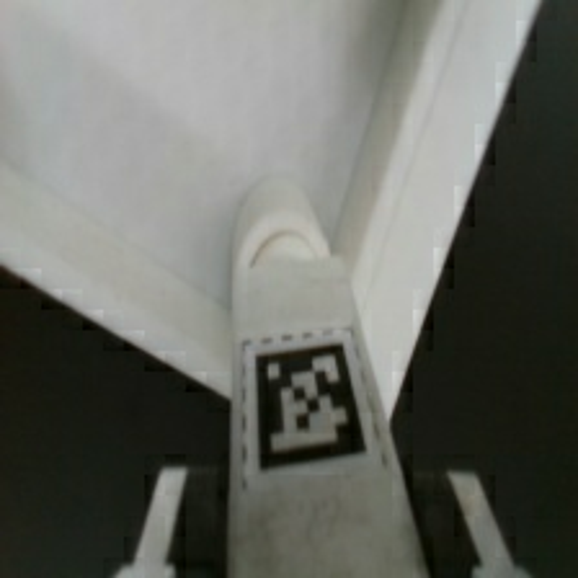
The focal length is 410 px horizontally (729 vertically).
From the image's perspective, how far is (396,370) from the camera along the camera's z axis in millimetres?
142

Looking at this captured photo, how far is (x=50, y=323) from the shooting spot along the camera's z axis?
0.492 feet

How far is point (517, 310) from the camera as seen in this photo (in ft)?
0.579

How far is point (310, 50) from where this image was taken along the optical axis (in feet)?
0.465

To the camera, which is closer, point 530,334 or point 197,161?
point 197,161

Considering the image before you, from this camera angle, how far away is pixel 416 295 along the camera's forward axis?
137 mm

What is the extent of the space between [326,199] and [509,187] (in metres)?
0.075

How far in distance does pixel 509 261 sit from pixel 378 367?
71 millimetres

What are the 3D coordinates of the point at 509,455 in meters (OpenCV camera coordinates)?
(0.102, 0.045, 0.192)

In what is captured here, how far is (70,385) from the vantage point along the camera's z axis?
15.6 centimetres

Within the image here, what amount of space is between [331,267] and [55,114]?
0.099 metres

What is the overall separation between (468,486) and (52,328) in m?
0.142

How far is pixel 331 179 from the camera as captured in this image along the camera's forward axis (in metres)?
0.152

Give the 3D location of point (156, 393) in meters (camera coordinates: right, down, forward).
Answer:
(-0.054, 0.024, 0.161)

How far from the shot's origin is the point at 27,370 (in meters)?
0.152

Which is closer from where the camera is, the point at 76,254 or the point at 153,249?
the point at 76,254

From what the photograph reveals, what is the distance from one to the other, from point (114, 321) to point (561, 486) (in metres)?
0.207

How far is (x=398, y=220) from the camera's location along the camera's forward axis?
0.131m

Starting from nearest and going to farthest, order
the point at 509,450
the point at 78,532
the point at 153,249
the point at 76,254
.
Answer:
the point at 76,254, the point at 153,249, the point at 78,532, the point at 509,450

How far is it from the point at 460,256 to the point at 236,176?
0.093m

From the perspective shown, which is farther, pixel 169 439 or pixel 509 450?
pixel 509 450

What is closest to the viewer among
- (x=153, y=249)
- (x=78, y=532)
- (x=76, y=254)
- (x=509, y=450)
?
(x=76, y=254)

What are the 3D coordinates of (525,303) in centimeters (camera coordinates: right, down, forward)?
(10.0, 0.5, 17.6)
